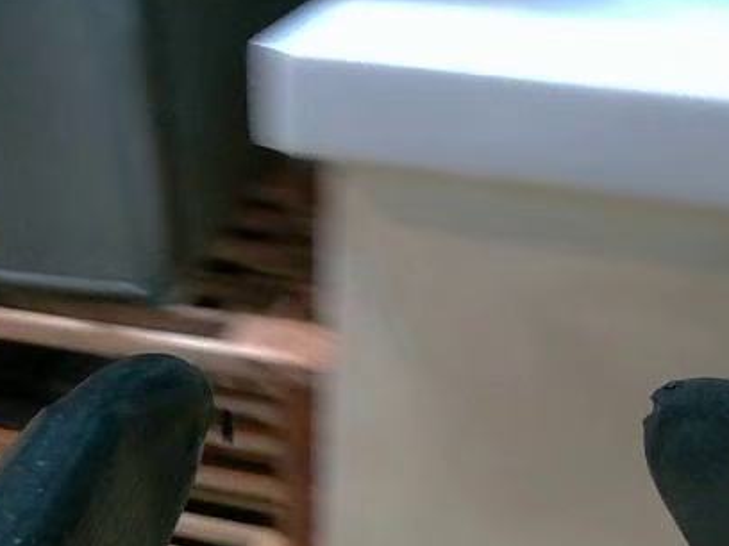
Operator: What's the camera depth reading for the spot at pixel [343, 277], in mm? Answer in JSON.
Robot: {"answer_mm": 332}
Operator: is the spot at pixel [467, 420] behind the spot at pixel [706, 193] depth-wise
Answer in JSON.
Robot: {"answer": true}
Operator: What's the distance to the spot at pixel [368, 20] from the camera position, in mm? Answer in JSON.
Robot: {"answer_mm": 317}
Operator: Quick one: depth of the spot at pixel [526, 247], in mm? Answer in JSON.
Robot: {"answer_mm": 306}
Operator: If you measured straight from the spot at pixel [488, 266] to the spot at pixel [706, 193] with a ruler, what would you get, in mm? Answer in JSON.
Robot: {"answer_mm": 92}
